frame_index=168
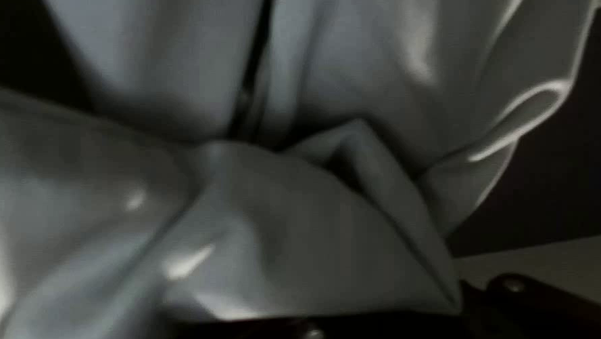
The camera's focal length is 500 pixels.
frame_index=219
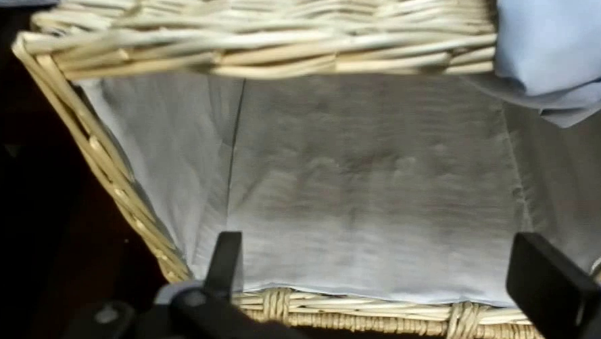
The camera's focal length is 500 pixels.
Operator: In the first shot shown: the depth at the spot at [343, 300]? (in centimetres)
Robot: About 10.3 centimetres.
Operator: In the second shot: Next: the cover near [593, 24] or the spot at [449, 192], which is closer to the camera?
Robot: The cover near [593, 24].
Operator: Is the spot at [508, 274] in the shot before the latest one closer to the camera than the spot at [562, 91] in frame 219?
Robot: Yes.
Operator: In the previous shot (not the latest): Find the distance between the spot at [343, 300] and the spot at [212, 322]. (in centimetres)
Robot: About 2.8 centimetres.
